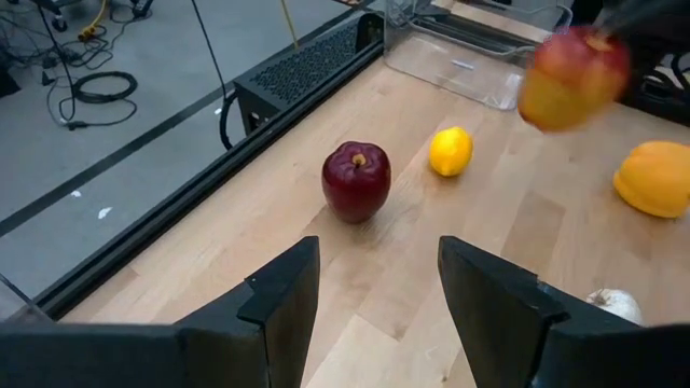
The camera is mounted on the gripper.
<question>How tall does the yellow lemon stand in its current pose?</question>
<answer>It stands 4.5 cm high.</answer>
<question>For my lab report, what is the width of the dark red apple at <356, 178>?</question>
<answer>About 6.7 cm, judging by the image.</answer>
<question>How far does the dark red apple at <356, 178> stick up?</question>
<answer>Its top is 7.8 cm up.</answer>
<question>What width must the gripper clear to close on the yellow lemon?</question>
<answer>My estimate is 5.9 cm.</answer>
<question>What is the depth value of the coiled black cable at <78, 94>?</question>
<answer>181.7 cm or so.</answer>
